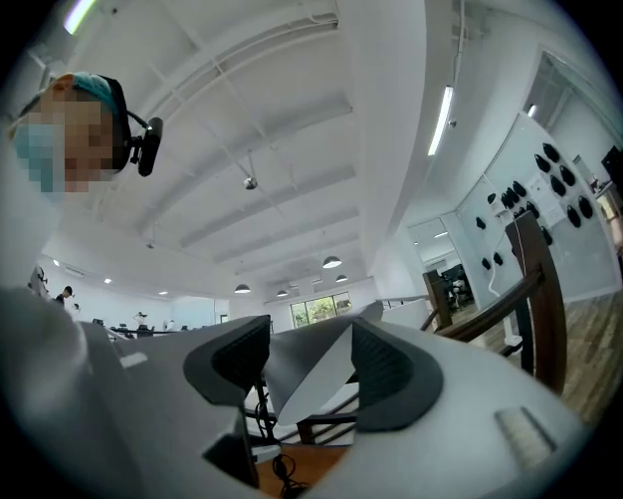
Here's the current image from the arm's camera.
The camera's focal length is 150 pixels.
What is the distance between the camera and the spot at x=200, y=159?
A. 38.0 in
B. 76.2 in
B.

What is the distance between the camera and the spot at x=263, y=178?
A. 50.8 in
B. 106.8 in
B.

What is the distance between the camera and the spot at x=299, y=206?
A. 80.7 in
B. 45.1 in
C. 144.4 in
C.

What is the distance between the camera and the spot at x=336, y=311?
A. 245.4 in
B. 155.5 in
A.

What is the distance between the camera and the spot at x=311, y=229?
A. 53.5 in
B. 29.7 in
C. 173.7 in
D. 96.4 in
C.

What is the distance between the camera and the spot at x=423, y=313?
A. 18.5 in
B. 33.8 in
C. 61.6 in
C.

